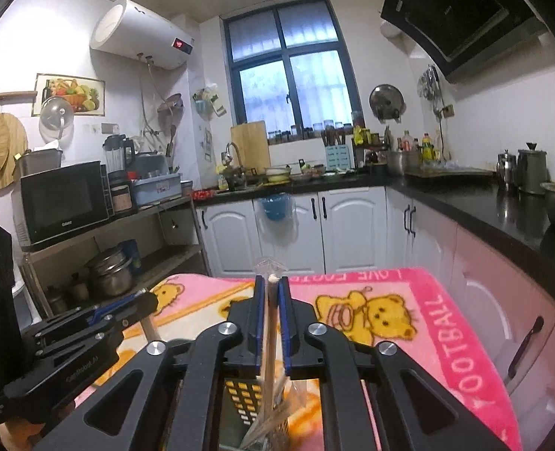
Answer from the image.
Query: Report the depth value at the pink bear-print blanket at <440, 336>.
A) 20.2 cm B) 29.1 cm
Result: B
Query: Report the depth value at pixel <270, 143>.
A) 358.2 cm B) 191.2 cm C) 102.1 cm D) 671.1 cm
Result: B
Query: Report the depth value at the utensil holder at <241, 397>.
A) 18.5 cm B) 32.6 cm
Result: A
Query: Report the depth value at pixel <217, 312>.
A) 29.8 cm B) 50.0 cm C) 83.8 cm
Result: B
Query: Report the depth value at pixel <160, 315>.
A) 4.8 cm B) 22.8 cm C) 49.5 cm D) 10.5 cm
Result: C
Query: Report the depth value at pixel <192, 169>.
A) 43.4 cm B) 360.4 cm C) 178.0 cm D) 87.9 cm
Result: C
